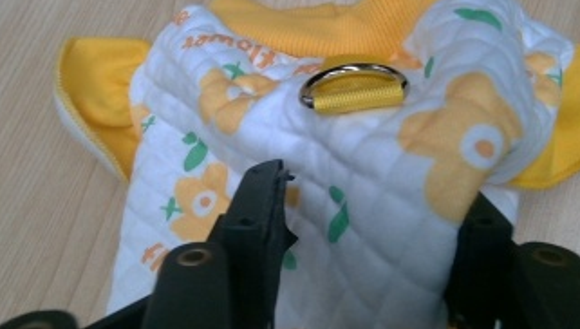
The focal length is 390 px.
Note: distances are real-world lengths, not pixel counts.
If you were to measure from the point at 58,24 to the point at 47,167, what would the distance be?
0.225ft

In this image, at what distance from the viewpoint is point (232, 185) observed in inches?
4.49

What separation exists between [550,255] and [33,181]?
194 mm

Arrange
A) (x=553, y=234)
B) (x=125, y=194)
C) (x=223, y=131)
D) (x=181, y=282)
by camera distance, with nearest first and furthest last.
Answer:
(x=181, y=282)
(x=223, y=131)
(x=553, y=234)
(x=125, y=194)

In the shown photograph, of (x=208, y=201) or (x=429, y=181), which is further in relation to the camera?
(x=208, y=201)

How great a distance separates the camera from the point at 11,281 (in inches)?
6.72

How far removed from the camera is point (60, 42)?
0.189m

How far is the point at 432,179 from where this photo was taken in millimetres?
67

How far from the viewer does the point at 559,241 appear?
0.149 meters

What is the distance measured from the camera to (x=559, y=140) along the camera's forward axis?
0.430 ft

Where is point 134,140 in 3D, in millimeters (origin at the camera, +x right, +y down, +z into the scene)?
(-62, -10, 159)

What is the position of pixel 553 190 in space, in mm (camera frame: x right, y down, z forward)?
(107, 11, 152)

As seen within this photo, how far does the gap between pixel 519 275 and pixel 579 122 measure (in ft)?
0.314

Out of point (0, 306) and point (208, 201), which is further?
point (0, 306)

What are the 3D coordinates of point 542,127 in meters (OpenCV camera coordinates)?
(0.064, -0.009, 0.096)

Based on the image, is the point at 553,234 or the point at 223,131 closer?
the point at 223,131

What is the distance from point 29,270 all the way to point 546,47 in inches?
8.64

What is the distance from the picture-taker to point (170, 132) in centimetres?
13.6

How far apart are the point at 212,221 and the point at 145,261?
2.6 centimetres

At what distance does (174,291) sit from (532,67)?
12.5 centimetres

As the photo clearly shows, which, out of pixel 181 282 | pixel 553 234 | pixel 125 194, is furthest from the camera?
pixel 125 194

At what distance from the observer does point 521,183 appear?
10.9 cm

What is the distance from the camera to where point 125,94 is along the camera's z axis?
0.164 meters
